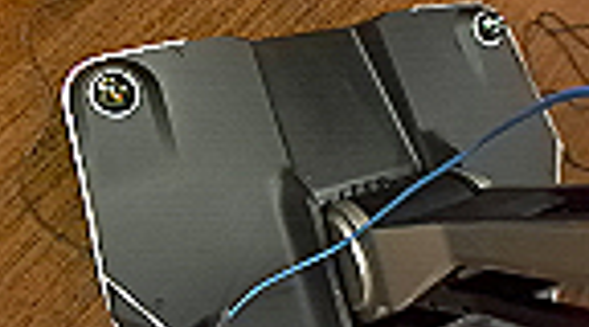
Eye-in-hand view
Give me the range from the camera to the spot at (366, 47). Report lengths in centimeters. Around 55.3 cm.
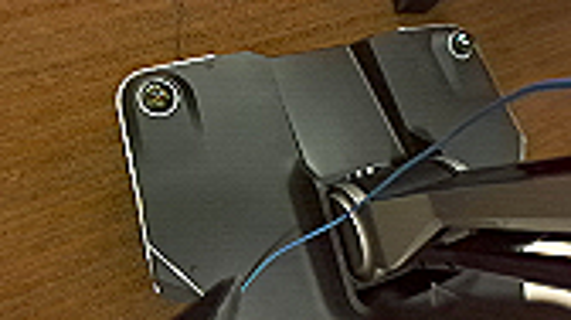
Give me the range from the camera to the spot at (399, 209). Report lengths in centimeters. Around 30.5 cm.
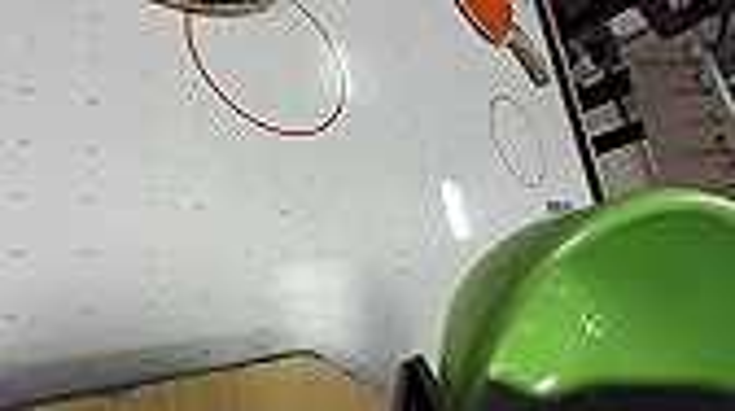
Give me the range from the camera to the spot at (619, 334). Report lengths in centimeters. Around 16.4 cm.
